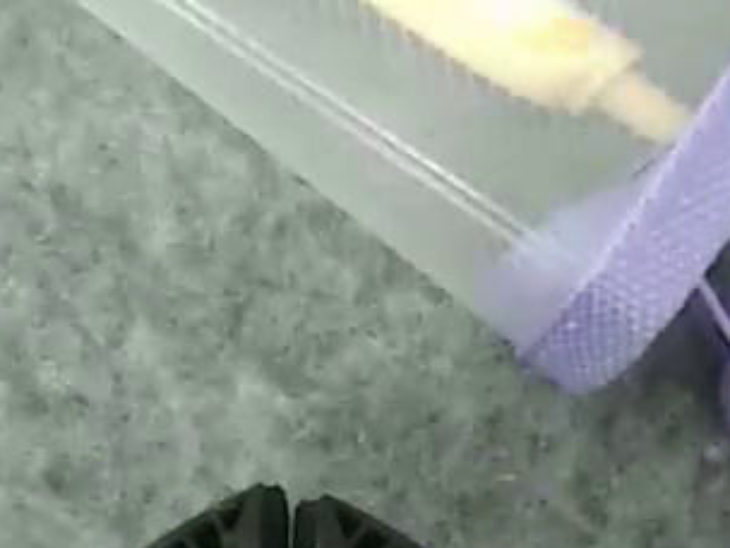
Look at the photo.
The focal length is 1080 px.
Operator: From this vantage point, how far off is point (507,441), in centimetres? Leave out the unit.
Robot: 13.6
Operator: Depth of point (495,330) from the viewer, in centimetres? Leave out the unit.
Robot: 13.8
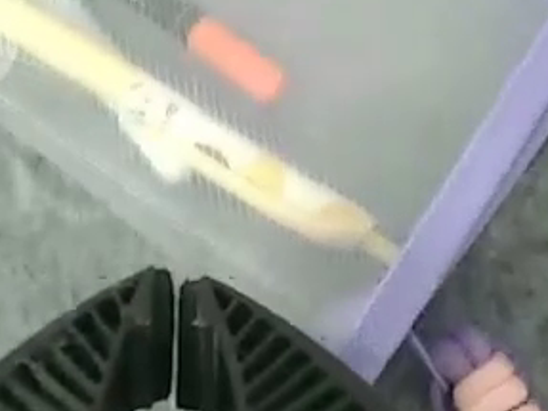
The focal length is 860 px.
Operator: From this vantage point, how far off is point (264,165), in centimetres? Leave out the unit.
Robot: 20.5
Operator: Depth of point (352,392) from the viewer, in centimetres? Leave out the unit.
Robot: 10.4
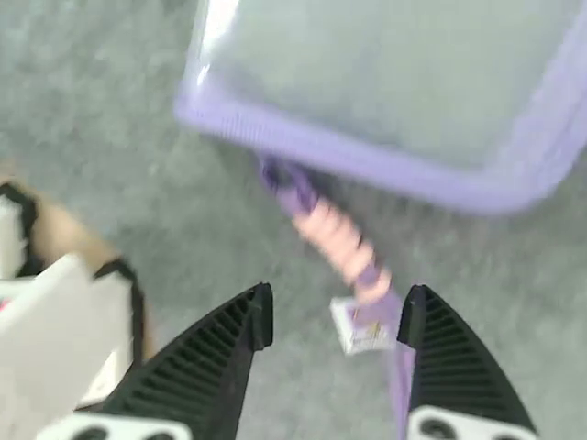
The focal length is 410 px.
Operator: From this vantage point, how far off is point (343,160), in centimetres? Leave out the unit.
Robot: 16.2
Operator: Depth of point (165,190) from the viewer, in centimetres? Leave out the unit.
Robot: 17.2
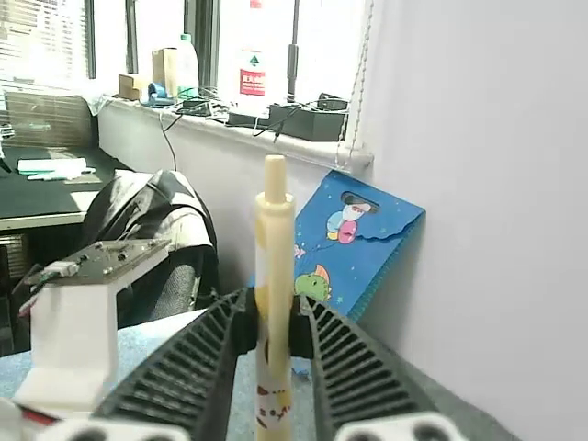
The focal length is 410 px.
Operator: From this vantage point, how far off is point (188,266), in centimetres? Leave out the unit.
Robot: 69.1
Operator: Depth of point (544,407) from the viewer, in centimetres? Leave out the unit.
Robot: 42.9
